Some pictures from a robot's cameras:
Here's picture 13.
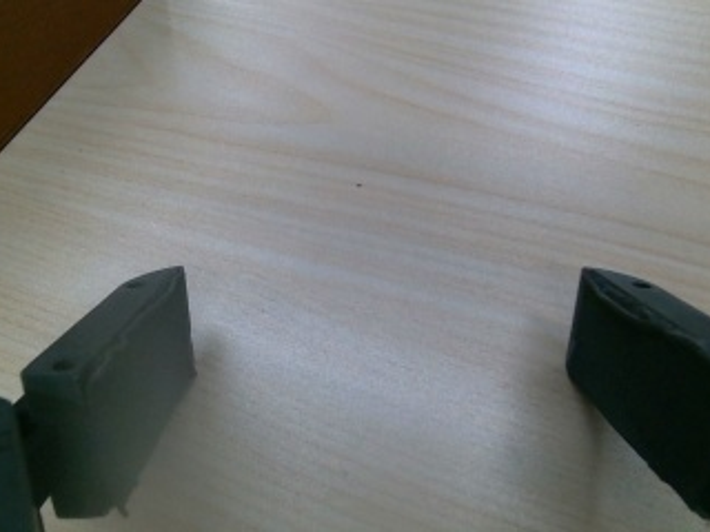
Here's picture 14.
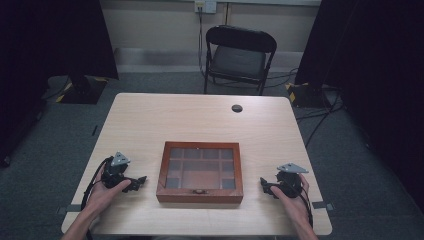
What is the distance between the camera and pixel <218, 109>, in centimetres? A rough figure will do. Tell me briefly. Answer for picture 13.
14 cm.

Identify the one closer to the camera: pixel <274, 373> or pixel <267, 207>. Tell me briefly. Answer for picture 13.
Looks like pixel <274, 373>.

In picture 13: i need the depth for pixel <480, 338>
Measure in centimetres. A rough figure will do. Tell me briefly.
That's 11 cm.

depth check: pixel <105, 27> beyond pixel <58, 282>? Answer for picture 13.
yes

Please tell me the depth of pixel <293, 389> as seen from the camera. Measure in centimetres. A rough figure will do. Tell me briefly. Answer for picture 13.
Roughly 10 cm.

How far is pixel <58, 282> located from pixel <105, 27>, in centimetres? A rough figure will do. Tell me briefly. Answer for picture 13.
Just about 10 cm.

